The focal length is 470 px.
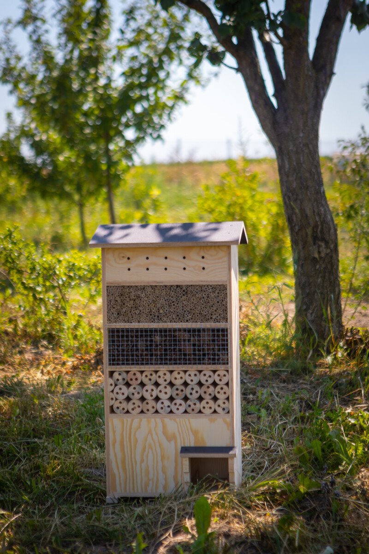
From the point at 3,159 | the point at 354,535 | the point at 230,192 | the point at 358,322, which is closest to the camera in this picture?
the point at 354,535

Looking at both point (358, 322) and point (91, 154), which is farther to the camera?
point (91, 154)

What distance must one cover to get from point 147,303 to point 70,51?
640 centimetres

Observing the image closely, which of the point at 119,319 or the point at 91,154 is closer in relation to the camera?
the point at 119,319

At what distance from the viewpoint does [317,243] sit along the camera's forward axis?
3.94 m

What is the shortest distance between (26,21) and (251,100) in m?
5.25

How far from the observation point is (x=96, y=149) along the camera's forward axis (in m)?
7.77

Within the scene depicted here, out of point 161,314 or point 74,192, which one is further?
point 74,192

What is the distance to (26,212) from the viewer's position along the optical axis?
12.8 meters

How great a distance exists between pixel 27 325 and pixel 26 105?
464 centimetres

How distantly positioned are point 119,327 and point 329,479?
1415 mm

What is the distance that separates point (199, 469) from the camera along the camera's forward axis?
274 cm

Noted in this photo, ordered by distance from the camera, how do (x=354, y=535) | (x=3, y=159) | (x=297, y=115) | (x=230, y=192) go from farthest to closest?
(x=3, y=159), (x=230, y=192), (x=297, y=115), (x=354, y=535)

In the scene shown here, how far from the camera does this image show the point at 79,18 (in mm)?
7297

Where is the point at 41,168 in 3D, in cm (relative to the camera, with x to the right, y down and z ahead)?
(-246, -186, 805)

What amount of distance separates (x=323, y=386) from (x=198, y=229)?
1732 millimetres

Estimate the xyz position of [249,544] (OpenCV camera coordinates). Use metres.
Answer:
(0.30, 1.24, 2.17)

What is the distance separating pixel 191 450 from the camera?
2457 millimetres

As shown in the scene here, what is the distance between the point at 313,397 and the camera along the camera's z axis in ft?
11.3

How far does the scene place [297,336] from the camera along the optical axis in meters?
3.88

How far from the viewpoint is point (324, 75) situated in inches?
159

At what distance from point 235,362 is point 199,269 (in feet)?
1.84

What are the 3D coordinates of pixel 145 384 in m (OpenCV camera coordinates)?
(-0.21, 0.59, 2.56)
